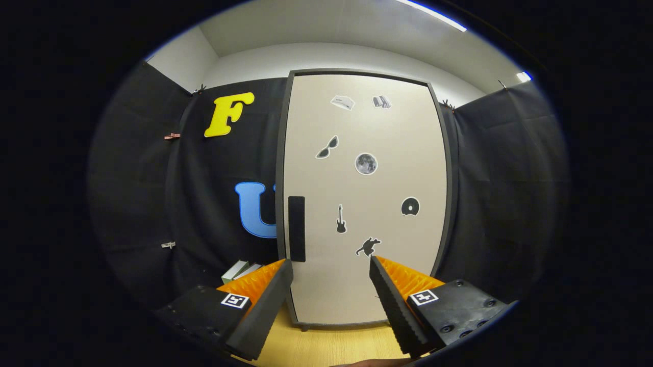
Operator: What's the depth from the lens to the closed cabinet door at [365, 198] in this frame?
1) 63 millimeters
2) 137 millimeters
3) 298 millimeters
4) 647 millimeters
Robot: 3
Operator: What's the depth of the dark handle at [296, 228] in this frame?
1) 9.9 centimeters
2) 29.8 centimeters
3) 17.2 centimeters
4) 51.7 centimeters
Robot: 2
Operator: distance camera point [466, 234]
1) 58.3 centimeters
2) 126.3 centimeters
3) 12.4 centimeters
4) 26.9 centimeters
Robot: 1
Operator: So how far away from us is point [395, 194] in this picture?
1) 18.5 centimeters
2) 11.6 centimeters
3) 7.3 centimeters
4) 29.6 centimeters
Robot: 4
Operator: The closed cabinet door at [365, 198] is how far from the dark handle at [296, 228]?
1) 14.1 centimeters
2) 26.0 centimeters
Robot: 1
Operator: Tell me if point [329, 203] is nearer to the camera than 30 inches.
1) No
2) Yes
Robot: 2
